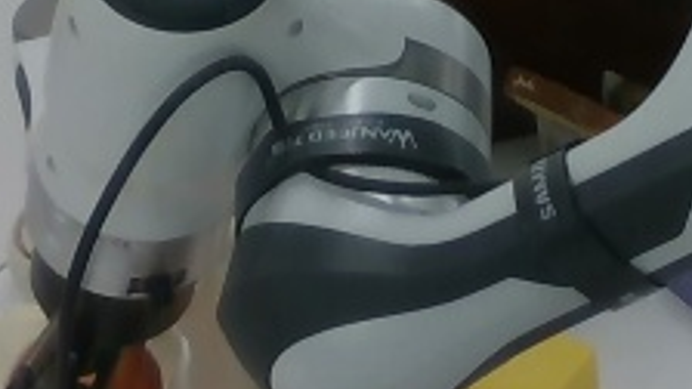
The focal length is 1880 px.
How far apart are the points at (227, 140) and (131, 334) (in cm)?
15.5
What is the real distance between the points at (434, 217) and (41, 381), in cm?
26.2
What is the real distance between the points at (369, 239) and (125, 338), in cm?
21.1
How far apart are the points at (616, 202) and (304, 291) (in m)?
0.12
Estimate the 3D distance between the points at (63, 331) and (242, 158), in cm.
14.3
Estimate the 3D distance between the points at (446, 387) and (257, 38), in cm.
14.3
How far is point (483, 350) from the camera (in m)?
0.67
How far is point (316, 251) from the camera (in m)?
0.66
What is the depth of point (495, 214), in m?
0.65
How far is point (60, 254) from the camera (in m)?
0.78
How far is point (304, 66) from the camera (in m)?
0.71
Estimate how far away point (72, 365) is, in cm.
84.1
